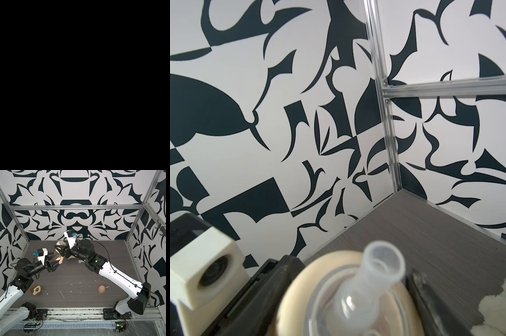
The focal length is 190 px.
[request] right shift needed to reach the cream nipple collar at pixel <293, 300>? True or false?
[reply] false
